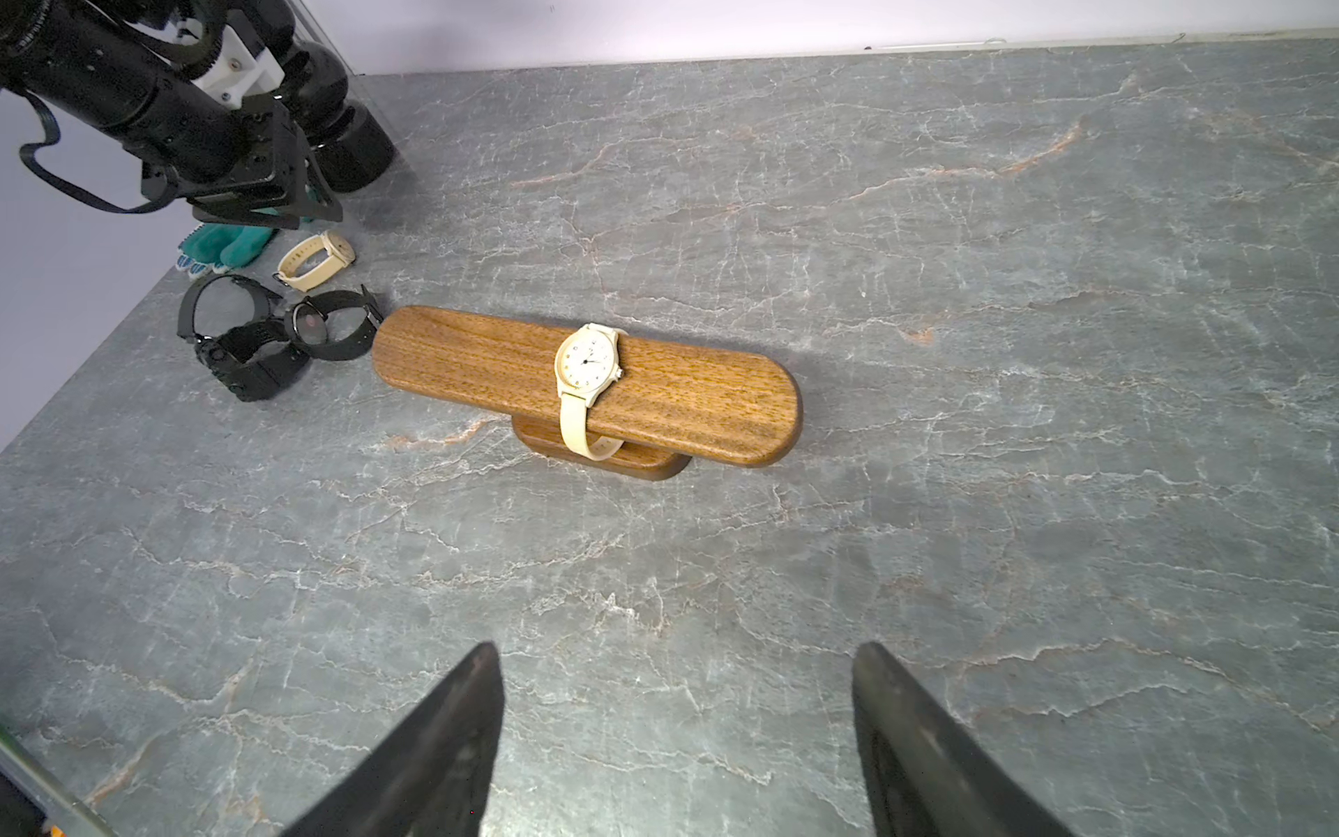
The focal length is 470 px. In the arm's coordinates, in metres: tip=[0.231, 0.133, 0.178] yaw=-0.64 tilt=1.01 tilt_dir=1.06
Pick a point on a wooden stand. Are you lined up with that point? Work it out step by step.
Wooden stand: at (694, 402)
Where the gripper would land, going straight down: (743, 694)
Gap right in the image ≈ -0.008 m
Gap up in the image ≈ 0.109 m
Image right, in the arm's axes = (cos(yaw), sin(yaw)) = (cos(-0.64), sin(-0.64)) = (0.802, -0.597)
Image up, in the arm's axes = (-sin(yaw), cos(yaw)) = (0.597, 0.802)
Move = gap right × image right + gap up × image up = -0.008 × (0.802, -0.597) + 0.109 × (0.597, 0.802) = (0.059, 0.092) m
Goal = tip + move = (0.231, 0.133) + (0.059, 0.092) = (0.290, 0.225) m
Length of the move = √(0.059² + 0.092²) = 0.109 m
Lined up (within 0.02 m)? 0.109 ≥ 0.02, so no
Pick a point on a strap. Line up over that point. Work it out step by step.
Strap: at (341, 350)
Where the gripper would land, going straight down: (743, 694)
Gap right in the image ≈ -0.316 m
Gap up in the image ≈ 0.231 m
Image right, in the arm's axes = (cos(yaw), sin(yaw)) = (cos(-0.64), sin(-0.64)) = (0.802, -0.597)
Image up, in the arm's axes = (-sin(yaw), cos(yaw)) = (0.597, 0.802)
Move = gap right × image right + gap up × image up = -0.316 × (0.802, -0.597) + 0.231 × (0.597, 0.802) = (-0.116, 0.374) m
Goal = tip + move = (0.231, 0.133) + (-0.116, 0.374) = (0.115, 0.507) m
Length of the move = √((-0.116)² + 0.374²) = 0.392 m
Already lined up (within 0.02 m)? 0.392 ≥ 0.02, so no
